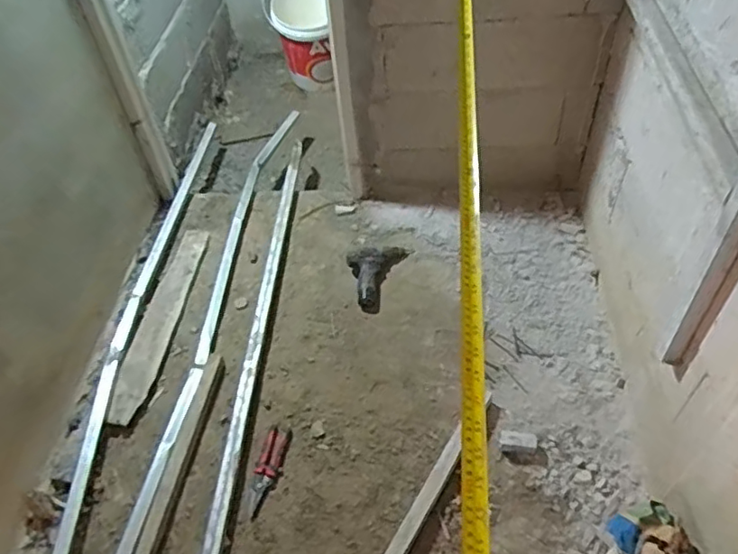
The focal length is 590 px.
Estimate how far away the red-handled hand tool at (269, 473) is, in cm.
139.7
